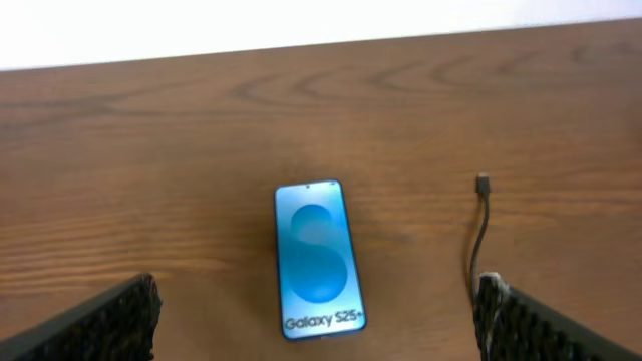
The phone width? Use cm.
7.2 centimeters
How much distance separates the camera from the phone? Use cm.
29.4 centimeters
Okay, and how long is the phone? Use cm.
15.2 centimeters
